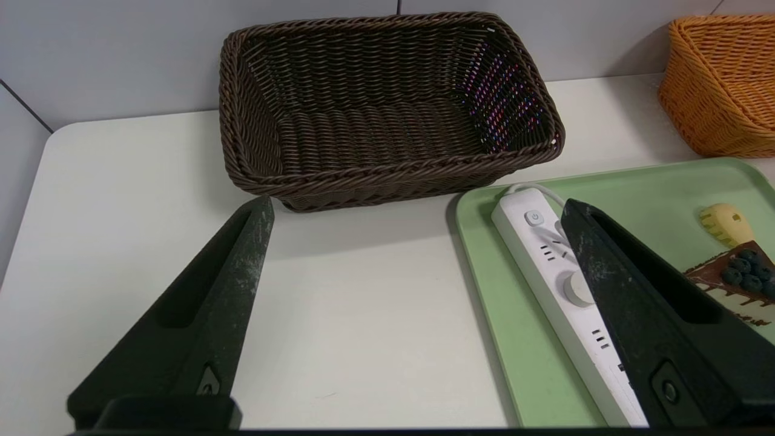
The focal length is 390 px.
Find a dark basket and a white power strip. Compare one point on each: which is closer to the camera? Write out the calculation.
Dark basket: pixel (385, 108), depth ≈ 47.5 cm
White power strip: pixel (525, 220), depth ≈ 37.9 cm
Comparison: 37.9 < 47.5
Closer: white power strip
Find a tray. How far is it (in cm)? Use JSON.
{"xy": [652, 197], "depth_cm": 44.1}
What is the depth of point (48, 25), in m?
0.35
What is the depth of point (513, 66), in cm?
40.1
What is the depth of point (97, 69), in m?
0.40
